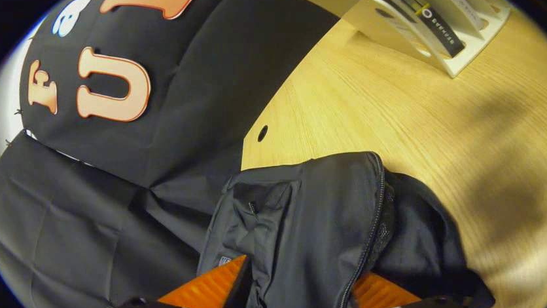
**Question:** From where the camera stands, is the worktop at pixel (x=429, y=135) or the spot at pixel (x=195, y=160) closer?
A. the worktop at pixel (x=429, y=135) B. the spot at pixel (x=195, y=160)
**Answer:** A. the worktop at pixel (x=429, y=135)

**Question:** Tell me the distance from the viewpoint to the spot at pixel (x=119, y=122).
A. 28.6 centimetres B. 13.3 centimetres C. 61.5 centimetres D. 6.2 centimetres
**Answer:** C. 61.5 centimetres

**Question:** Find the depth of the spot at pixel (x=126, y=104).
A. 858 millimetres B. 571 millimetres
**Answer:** B. 571 millimetres

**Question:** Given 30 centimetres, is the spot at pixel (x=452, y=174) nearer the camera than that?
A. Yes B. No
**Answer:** A. Yes

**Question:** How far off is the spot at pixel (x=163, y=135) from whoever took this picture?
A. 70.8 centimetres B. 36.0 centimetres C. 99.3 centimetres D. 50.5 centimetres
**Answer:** A. 70.8 centimetres

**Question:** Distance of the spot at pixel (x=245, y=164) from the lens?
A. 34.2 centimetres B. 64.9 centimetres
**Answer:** B. 64.9 centimetres

